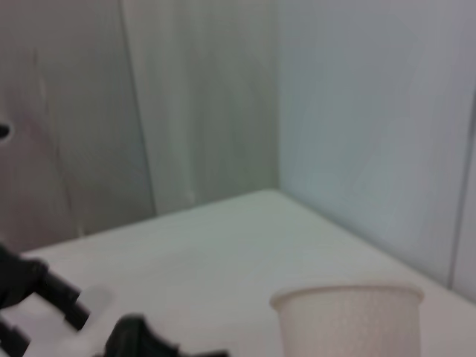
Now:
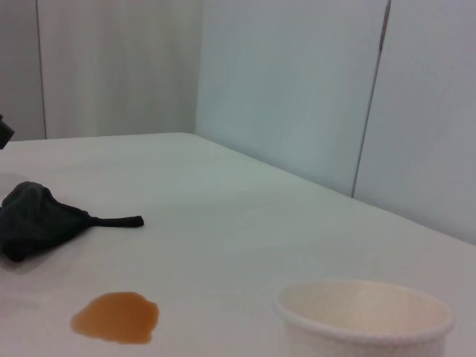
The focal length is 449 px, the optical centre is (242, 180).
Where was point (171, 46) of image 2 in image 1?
[250, 90]
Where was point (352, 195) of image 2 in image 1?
[449, 286]
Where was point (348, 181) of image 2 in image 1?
[444, 268]
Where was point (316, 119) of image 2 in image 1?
[403, 197]
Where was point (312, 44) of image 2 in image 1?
[391, 120]
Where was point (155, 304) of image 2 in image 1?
out of view
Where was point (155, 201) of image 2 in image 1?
[241, 315]
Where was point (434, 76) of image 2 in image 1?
out of view
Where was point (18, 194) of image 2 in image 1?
[117, 342]
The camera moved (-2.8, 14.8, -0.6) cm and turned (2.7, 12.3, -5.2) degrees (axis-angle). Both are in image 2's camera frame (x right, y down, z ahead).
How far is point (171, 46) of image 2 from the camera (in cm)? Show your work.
Same point in image 1: (250, 90)
Lens distortion: small
With the camera's turn undone = (250, 90) rotated by (-2.7, -12.3, 5.2) degrees = (160, 107)
Disparity in y = 107 − 46 = 61 px
Pixels from centre = 107 − 180 = -73 px
Depth = (focal length × move down − pixels from centre × move ahead) / disparity = (449 × 14.8 − (-73) × (-0.6)) / 61 = (6645.2 − 43.8) / 61 = 6601.4 / 61 = 108.2 cm
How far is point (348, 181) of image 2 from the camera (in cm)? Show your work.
Same point in image 1: (444, 268)
Lens distortion: small
With the camera's turn undone = (444, 268) rotated by (-2.7, -12.3, 5.2) degrees = (329, 296)
Disparity in y = 296 − 181 = 115 px
Pixels from centre = 296 − 180 = 116 px
Depth = (focal length × move down − pixels from centre × move ahead) / disparity = (449 × 14.8 − 116 × (-0.6)) / 115 = (6645.2 − (-69.6)) / 115 = 6714.8 / 115 = 58.4 cm
